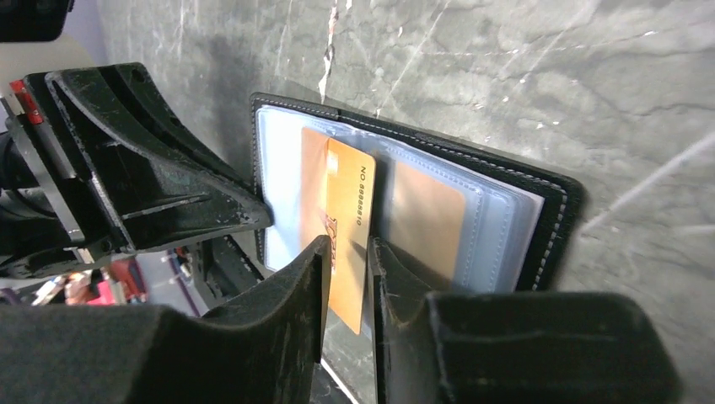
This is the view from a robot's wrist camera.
> Would the black leather holder at (552, 185) sit on the right once the photo is rotated through 180 degrees? Return JSON.
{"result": "no"}
> For the longest reach from an image edge to the black leather holder at (552, 185), should the arm enter from the left or right edge? Return JSON.
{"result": "left"}
> Would shoving the card holder at (517, 199) rightward bring it closer to the middle of the picture? Return JSON.
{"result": "no"}
